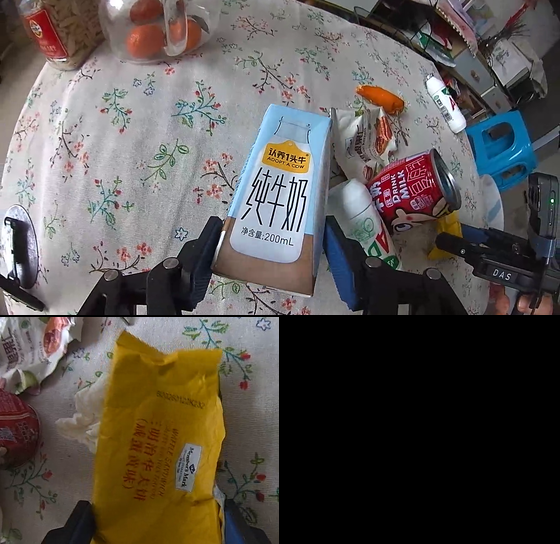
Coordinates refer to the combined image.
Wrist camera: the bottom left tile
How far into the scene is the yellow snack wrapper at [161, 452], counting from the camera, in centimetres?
10.7 cm.

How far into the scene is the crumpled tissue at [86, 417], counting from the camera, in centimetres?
12.8 cm.

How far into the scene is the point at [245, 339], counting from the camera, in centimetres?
12.9 cm.

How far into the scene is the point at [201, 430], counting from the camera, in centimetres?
10.7 cm.

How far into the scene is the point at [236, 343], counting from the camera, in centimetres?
13.0 cm.

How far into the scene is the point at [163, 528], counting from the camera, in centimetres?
10.5 cm.

